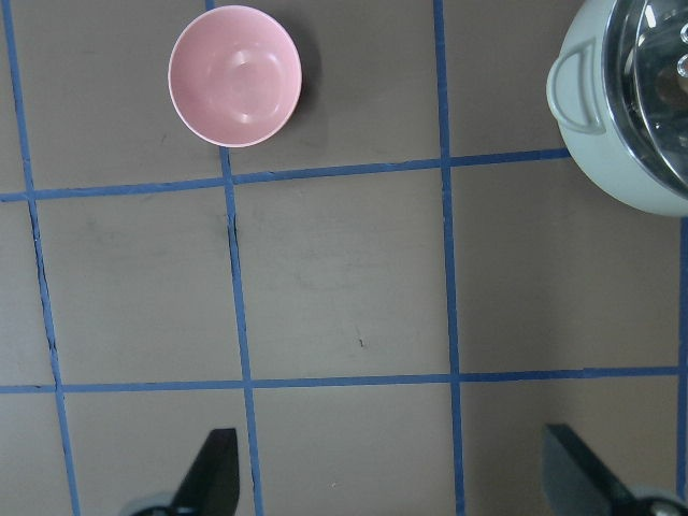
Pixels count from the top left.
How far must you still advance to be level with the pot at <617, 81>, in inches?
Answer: 9.4 in.
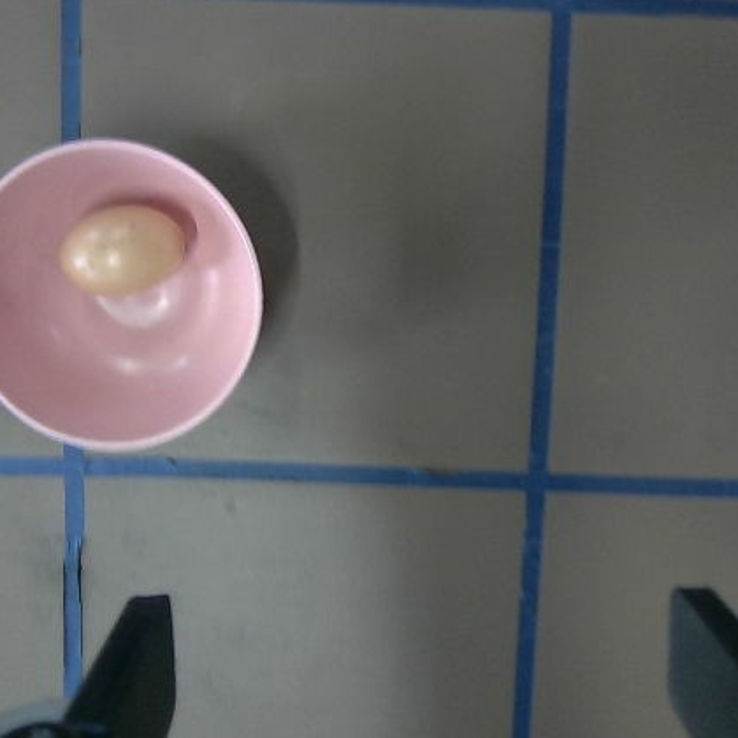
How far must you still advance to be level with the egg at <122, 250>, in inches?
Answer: 8.9 in.
